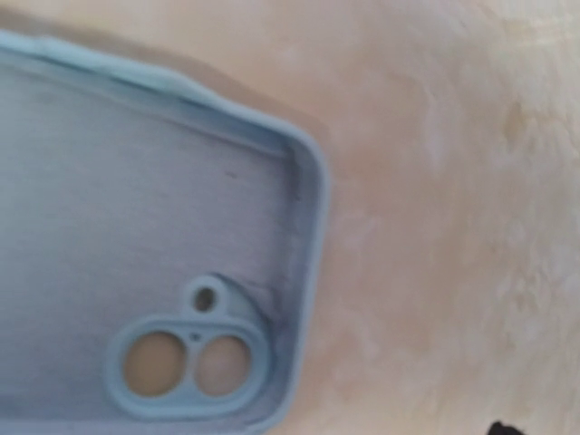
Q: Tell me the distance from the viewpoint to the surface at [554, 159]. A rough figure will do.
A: roughly 20 centimeters
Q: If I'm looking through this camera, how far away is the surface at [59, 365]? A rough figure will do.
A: roughly 9 centimeters
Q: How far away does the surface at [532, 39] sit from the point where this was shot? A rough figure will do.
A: roughly 18 centimeters
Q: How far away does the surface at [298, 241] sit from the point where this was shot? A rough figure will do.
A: roughly 12 centimeters
